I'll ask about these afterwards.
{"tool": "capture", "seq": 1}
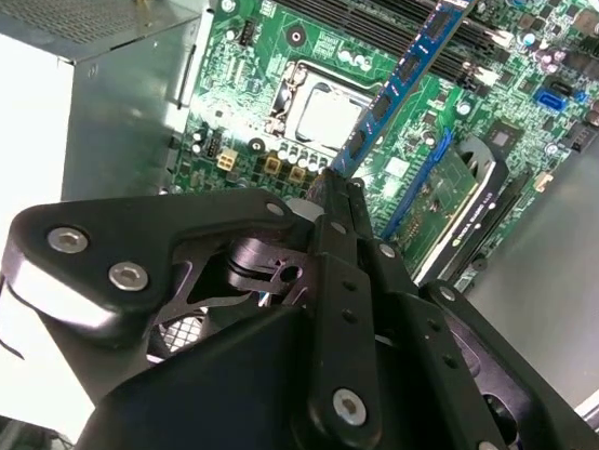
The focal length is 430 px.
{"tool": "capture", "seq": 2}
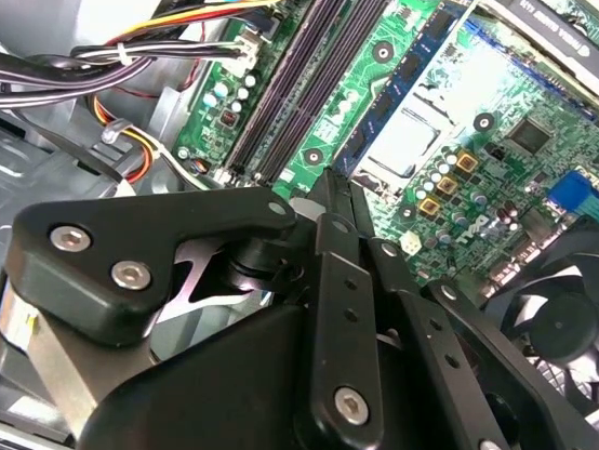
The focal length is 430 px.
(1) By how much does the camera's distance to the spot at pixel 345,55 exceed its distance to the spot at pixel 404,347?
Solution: about 14.8 cm
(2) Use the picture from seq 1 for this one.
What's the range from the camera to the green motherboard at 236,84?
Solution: about 27.4 cm
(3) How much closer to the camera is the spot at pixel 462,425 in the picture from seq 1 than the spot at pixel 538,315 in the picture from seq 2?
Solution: 15.5 cm
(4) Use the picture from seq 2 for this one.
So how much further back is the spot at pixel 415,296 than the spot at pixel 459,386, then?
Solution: about 2.6 cm
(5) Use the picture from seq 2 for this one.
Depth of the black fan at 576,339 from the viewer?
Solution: about 19.6 cm
